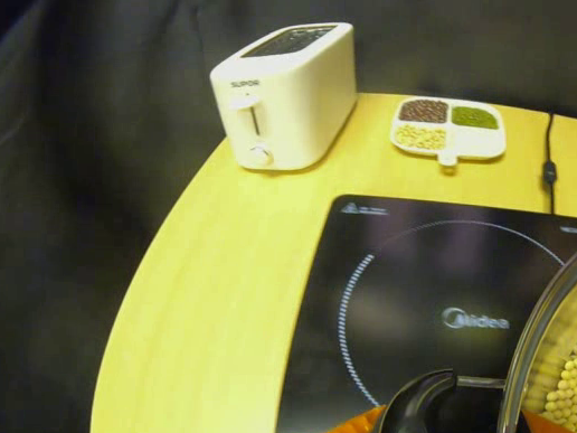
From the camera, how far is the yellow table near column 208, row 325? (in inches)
12.5 in

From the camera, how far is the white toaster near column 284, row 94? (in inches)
13.8 in

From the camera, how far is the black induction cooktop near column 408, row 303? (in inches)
9.2 in

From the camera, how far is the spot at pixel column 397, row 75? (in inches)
19.9 in

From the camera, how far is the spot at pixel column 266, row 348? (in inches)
11.1 in

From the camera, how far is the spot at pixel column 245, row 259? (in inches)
14.3 in

